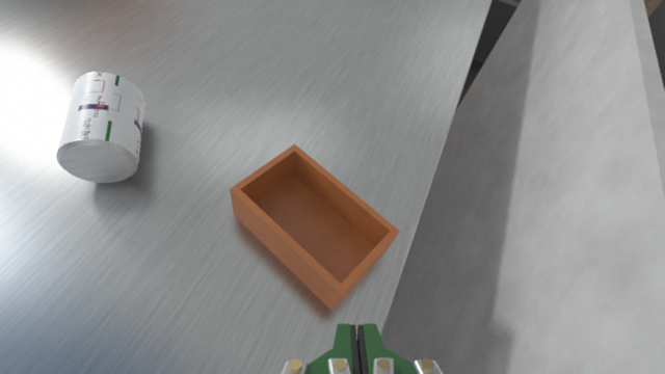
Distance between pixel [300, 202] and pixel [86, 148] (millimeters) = 227
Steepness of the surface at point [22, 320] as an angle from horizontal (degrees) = 0
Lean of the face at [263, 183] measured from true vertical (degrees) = 0
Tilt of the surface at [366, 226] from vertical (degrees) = 0
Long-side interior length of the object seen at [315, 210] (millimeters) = 141
